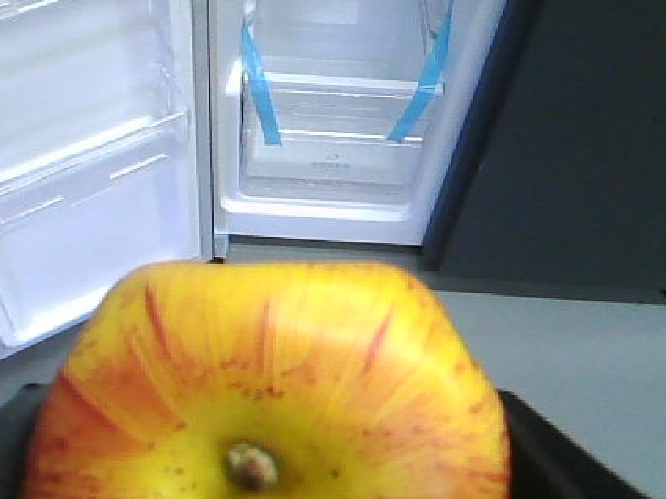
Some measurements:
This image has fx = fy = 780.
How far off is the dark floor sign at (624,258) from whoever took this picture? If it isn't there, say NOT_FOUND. NOT_FOUND
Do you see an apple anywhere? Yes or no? Yes.
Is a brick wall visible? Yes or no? No.
